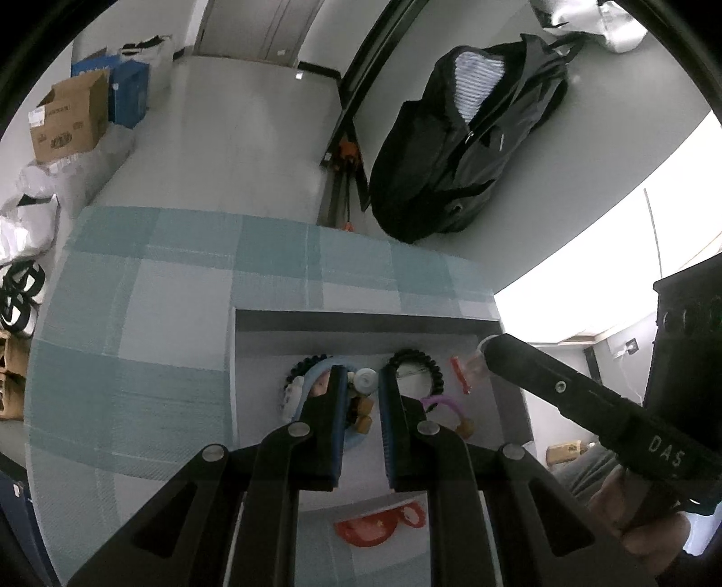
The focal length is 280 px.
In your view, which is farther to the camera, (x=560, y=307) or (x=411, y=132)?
(x=560, y=307)

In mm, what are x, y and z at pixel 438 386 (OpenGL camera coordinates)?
(61, -61, -206)

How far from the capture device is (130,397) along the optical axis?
11.6 centimetres

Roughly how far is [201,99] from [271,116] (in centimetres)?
40.4

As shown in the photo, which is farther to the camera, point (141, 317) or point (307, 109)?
point (307, 109)

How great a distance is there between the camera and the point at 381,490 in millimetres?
157

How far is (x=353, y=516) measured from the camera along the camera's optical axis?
0.093 meters

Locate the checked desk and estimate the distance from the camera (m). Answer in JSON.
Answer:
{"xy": [136, 307], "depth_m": 0.140}

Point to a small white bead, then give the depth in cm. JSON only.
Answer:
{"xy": [364, 380], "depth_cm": 11.4}

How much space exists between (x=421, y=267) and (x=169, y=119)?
4.116 feet

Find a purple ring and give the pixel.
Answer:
(446, 401)

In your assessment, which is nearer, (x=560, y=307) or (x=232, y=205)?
(x=560, y=307)

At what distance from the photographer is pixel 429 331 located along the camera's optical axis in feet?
0.603

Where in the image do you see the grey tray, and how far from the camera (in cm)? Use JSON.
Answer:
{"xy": [253, 361], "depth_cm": 16.2}

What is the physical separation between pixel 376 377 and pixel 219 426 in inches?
3.95

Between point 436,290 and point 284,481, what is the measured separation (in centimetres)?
24.3

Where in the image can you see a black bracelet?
[417,366]

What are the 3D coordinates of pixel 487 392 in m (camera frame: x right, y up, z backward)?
(0.099, -0.065, -0.194)

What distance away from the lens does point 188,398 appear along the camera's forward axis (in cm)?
13.6

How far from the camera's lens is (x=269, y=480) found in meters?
0.056

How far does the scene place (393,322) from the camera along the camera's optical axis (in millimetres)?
160

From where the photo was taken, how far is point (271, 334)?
144 millimetres
